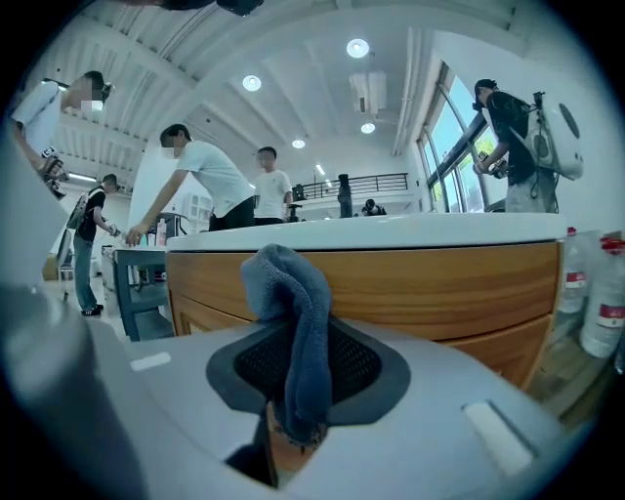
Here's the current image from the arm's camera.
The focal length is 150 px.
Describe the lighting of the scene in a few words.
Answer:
Bright, from ceiling lights and windows
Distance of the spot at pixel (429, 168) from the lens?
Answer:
13 feet
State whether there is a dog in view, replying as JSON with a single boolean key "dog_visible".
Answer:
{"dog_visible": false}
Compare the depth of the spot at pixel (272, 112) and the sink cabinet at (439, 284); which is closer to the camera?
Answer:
the sink cabinet at (439, 284)
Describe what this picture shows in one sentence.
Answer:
A fisheye view of a bright indoor space shows a bluish-grey cloth in front of a wooden cabinet with a white top, with several people standing and working behind it.
